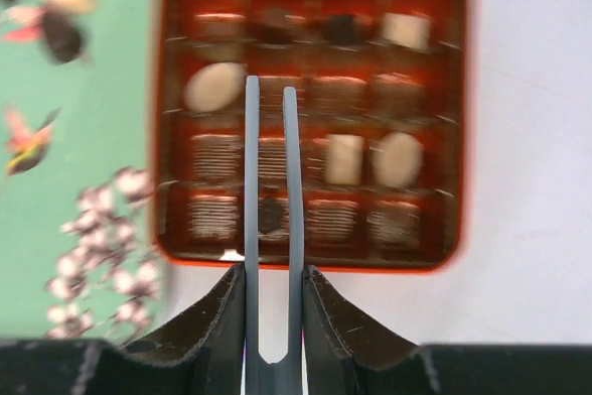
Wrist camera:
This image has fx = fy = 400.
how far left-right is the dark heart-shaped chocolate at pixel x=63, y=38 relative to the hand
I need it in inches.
Best guess: 5.7 in to the left.
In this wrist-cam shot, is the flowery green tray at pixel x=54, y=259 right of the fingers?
No.
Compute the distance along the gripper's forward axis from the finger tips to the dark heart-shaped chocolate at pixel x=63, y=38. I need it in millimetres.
189 mm in the pointing direction.
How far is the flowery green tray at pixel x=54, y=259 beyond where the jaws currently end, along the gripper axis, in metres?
The flowery green tray at pixel x=54, y=259 is 0.081 m ahead.
